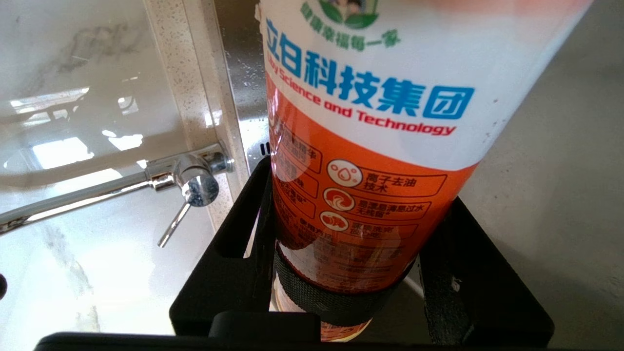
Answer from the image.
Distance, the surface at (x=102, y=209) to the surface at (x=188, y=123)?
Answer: 17.8 centimeters
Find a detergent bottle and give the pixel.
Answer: (x=370, y=146)
